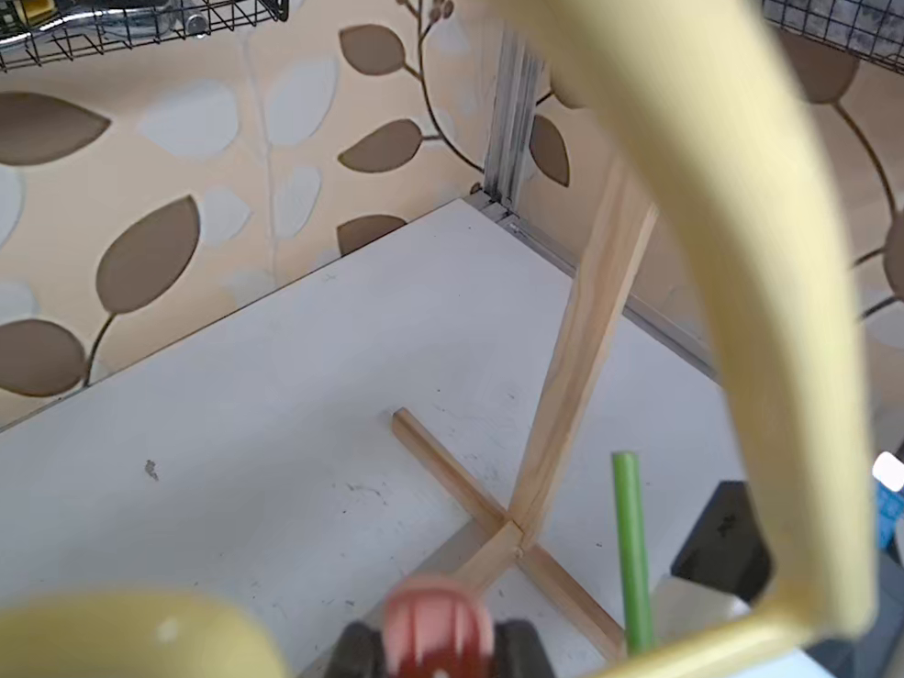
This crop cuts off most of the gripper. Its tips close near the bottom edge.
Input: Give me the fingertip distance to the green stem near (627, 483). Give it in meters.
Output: 0.058
